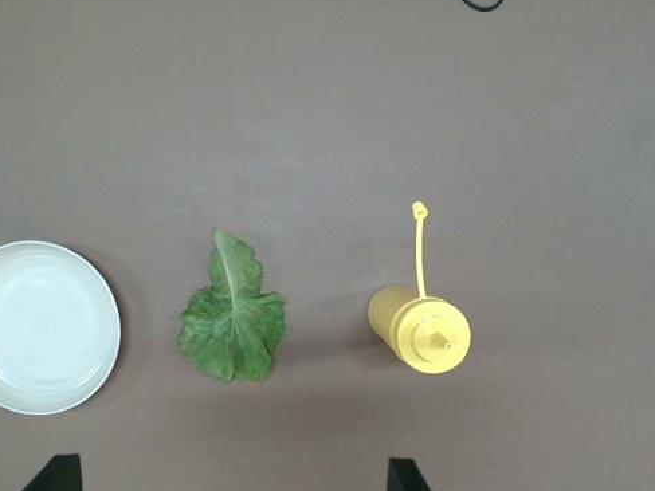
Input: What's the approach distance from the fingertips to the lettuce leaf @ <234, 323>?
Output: 413 mm
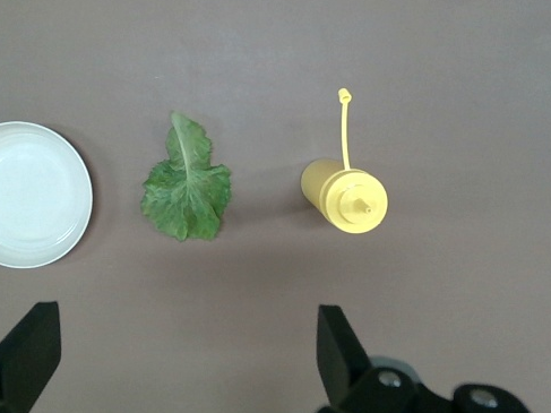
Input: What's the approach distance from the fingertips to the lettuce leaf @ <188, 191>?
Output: 415 mm
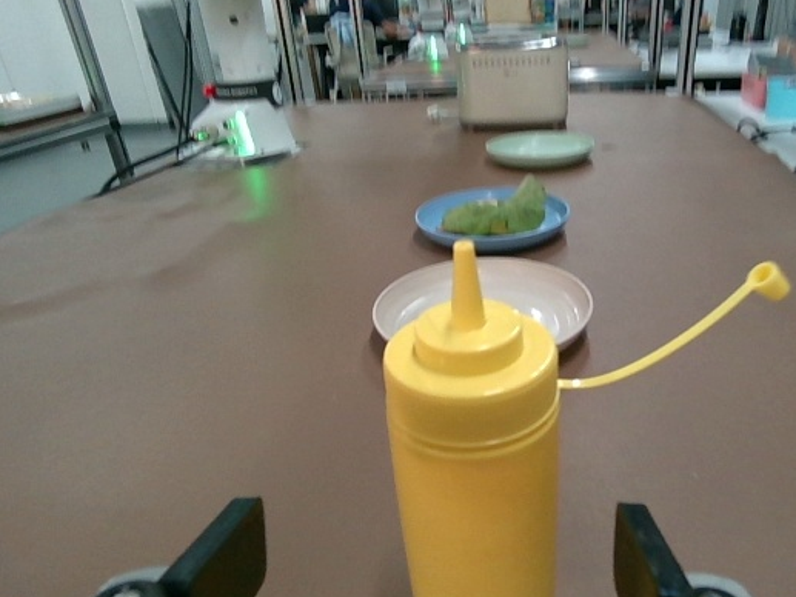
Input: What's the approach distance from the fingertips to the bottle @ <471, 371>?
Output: 27 mm
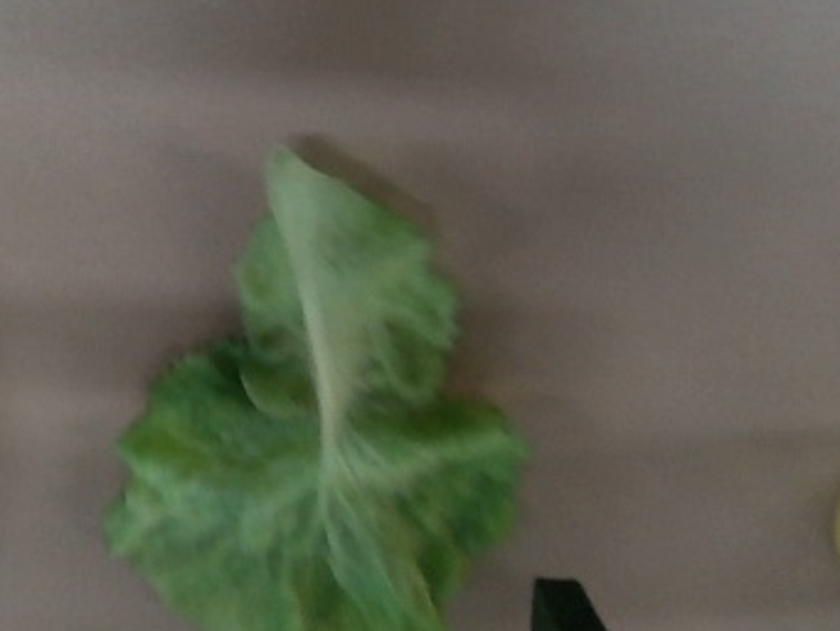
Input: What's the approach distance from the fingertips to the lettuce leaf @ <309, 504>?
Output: 103 mm
